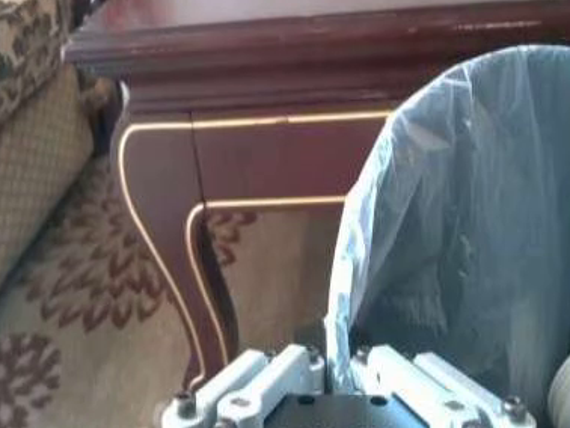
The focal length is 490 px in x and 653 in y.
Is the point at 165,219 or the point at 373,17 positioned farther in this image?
the point at 165,219

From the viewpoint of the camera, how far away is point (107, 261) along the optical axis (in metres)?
1.158

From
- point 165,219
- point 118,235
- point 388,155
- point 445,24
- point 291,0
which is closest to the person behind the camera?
point 388,155

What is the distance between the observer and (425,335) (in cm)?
23.2

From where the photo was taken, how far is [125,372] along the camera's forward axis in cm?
93.3

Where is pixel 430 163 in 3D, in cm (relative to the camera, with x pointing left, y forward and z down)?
(-6.4, 21.1, -1.7)

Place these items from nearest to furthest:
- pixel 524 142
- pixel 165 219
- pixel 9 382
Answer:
pixel 524 142, pixel 165 219, pixel 9 382

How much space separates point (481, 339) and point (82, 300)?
100.0 cm

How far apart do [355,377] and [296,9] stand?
439 millimetres

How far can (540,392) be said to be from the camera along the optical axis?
260 millimetres

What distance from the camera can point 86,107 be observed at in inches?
52.12

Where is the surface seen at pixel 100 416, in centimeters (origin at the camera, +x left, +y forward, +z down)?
(31.8, 87.3, 26.1)

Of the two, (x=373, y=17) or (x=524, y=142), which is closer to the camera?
(x=524, y=142)

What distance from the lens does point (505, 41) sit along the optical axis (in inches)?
19.86

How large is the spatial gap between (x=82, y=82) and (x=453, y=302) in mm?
1269

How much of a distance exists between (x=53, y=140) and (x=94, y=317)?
369mm

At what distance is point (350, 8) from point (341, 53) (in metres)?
0.040

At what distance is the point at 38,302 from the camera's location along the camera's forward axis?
42.88 inches

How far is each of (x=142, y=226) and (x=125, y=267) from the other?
0.456m

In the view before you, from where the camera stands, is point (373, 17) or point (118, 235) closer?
point (373, 17)

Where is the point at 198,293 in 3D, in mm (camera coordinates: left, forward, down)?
(131, 756, 89)

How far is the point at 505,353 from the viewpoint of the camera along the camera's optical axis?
24.6cm

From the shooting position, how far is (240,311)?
1004mm
